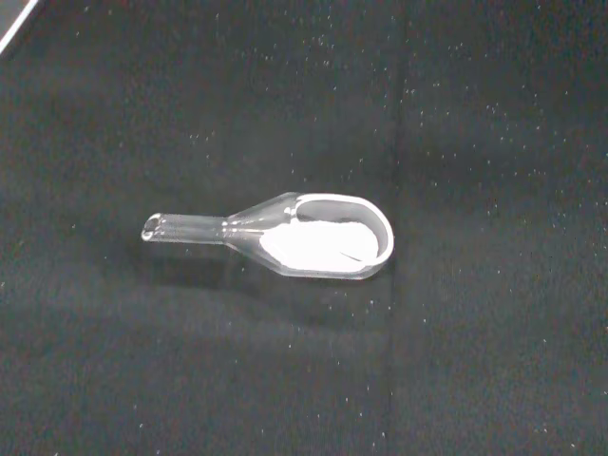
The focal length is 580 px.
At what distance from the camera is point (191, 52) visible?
1.074 feet

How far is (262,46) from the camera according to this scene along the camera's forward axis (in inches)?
13.19

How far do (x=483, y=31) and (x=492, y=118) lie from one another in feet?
0.239

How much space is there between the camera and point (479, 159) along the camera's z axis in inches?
11.80

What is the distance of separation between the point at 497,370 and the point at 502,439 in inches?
1.06

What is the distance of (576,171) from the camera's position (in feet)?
0.984

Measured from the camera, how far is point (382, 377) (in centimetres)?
23.1

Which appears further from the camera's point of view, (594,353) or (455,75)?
(455,75)

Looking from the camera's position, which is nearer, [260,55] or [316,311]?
[316,311]

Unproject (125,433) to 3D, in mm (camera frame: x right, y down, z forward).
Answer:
(-66, 74, 212)

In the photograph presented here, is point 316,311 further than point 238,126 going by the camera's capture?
No

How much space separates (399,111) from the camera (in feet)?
1.031

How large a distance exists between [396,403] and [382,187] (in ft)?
0.347

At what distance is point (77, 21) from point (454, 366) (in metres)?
0.276

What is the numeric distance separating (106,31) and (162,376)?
8.17 inches

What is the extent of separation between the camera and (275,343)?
0.773 feet

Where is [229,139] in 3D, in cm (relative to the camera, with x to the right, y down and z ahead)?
(-3.9, -4.6, 29.5)

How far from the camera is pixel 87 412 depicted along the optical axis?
215 mm

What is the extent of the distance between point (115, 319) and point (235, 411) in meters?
0.062

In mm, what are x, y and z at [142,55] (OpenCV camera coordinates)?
(-90, -96, 323)

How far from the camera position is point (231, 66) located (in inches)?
12.74
